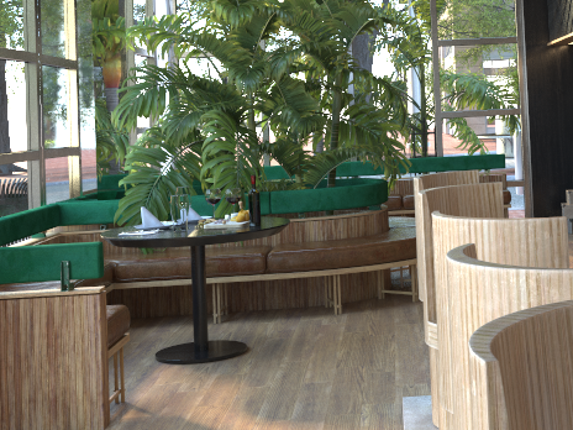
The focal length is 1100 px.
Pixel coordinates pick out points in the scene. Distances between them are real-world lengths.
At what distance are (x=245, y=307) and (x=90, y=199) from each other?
4.49ft

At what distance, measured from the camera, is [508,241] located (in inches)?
101

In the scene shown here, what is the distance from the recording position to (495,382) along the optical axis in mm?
1177

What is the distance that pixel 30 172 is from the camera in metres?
8.28

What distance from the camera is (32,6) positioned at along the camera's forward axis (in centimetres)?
820

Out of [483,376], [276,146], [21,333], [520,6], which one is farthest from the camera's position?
[520,6]

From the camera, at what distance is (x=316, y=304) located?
26.9ft

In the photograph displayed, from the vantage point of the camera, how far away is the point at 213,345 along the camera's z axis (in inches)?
274

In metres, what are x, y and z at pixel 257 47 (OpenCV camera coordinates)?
(-0.24, -1.30, 8.63)

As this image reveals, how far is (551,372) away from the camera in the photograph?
4.64 feet

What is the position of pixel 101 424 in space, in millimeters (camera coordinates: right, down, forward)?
(-813, 931, 5387)

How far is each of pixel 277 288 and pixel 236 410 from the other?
8.92 feet

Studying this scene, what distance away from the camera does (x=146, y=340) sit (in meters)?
7.43

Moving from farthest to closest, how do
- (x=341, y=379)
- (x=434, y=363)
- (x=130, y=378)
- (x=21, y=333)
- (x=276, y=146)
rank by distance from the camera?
(x=276, y=146) → (x=130, y=378) → (x=341, y=379) → (x=21, y=333) → (x=434, y=363)

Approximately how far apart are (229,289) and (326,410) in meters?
2.95

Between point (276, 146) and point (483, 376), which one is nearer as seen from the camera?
point (483, 376)

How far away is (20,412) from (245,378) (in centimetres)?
121

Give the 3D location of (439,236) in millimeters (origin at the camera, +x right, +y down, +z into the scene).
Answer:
(378, 57, 2747)

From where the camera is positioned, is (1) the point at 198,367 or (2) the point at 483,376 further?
(1) the point at 198,367

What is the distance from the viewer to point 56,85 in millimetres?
8306

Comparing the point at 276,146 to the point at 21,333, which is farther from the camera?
the point at 276,146

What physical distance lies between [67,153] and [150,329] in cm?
148

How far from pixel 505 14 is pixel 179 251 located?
5706 millimetres
